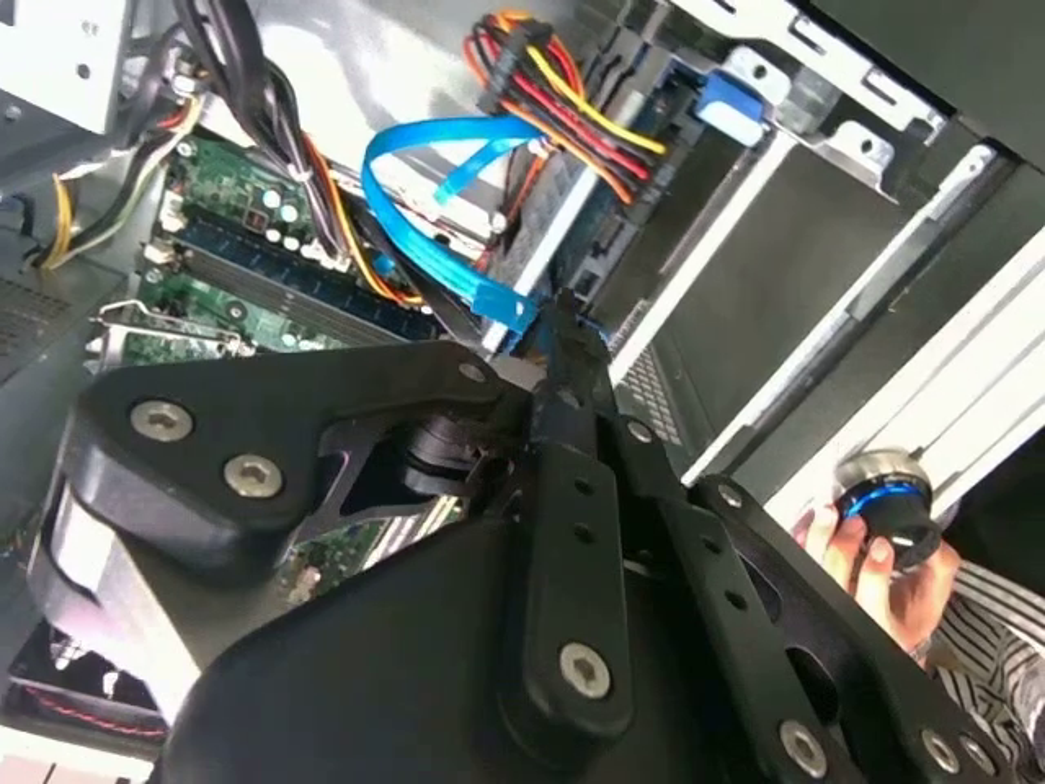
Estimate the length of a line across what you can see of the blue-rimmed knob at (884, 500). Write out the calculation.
Physical size ~ 7.8 cm
Edges: (868, 451), (907, 569)
Size in pixels = sqrt((907 - 868)**2 + (569 - 451)**2) = 124 px
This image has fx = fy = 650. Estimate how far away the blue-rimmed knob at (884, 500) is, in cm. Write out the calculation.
Distance from the camera = focal length * physical size / size in pixels = 650 * 7.8 / 124 = 40.9 cm
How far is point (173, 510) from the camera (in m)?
0.065
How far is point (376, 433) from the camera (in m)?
0.097
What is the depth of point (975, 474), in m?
0.442
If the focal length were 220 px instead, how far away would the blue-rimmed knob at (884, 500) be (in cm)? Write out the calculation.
Distance from the camera = focal length * physical size / size in pixels = 220 * 7.8 / 124 = 13.8 cm
